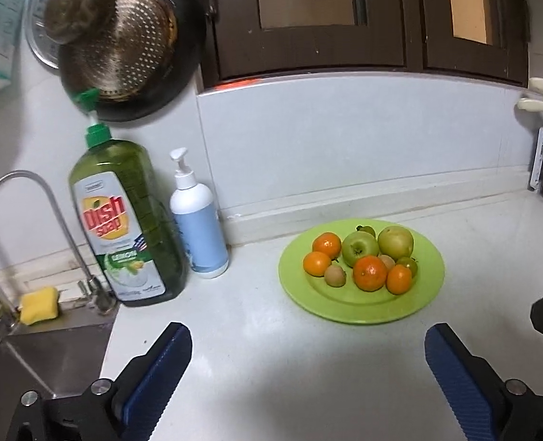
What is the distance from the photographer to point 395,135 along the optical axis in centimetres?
45.6

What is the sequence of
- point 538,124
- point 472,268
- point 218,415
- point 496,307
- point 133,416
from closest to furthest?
point 133,416 < point 218,415 < point 496,307 < point 472,268 < point 538,124

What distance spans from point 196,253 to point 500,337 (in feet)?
1.311

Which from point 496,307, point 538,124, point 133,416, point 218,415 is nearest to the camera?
point 133,416

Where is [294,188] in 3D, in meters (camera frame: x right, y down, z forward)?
(0.036, -0.052, 0.478)

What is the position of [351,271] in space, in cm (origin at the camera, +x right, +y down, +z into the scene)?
(10.5, 6.8, 37.8)

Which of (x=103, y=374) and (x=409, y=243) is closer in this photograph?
(x=103, y=374)

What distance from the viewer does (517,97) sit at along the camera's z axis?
43.3 centimetres

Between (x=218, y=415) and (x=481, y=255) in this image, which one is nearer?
(x=218, y=415)

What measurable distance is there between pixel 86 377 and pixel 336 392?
32.0cm

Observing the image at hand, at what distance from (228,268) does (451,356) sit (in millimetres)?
384

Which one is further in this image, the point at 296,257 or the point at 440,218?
the point at 440,218

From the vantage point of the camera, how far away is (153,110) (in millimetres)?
382

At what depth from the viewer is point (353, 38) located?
433 millimetres

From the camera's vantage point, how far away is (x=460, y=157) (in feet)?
1.602

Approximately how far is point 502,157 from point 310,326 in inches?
22.37

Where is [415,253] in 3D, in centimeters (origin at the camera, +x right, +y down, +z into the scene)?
(20.0, 4.4, 37.5)

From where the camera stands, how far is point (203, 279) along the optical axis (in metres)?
0.423

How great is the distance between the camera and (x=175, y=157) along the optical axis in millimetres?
336

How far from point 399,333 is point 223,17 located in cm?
51.8

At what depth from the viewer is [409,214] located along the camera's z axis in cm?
50.0

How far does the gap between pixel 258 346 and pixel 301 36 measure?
18.41 inches

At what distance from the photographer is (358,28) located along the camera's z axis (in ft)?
1.393
